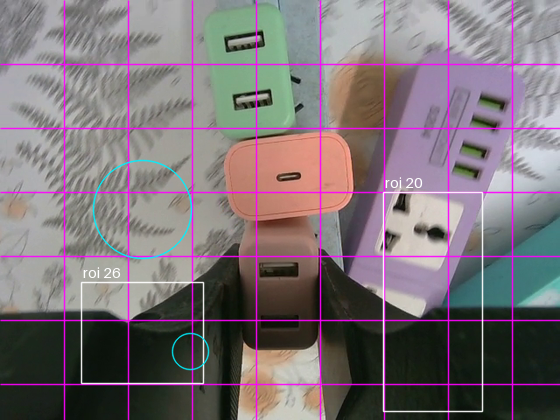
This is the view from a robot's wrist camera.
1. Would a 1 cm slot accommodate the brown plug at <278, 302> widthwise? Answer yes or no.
no
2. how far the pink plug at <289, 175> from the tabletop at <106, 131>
12.9 cm
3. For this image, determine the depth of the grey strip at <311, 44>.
14.8 cm
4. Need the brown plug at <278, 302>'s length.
4.4 cm
